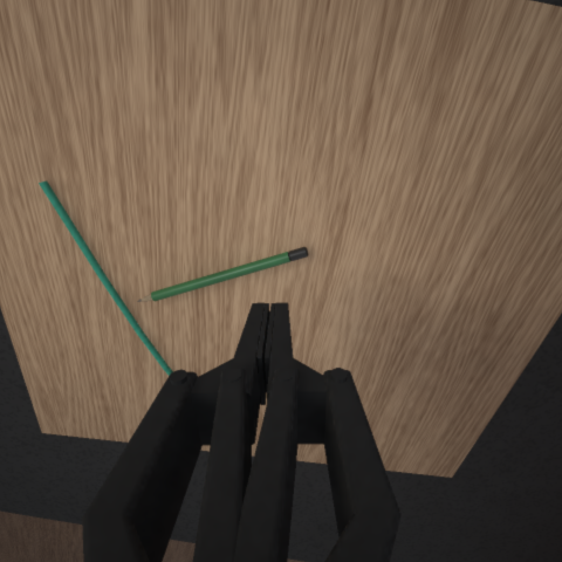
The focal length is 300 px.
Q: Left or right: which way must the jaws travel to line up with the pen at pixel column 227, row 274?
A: Left
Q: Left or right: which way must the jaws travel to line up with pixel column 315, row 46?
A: Right
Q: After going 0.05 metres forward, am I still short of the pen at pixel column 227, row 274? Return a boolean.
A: True
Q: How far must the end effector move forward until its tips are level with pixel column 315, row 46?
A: Roughly 0.083 metres
